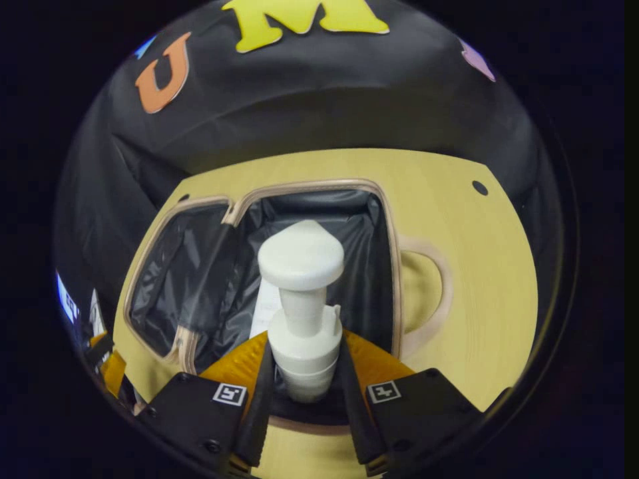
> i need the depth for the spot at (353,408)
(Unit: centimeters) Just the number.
5.6
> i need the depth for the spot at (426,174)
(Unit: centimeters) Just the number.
44.5
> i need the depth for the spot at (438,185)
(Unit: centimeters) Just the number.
41.6
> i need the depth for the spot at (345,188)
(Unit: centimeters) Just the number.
33.6
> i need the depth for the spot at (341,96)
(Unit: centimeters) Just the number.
45.6
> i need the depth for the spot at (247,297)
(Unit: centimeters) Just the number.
28.4
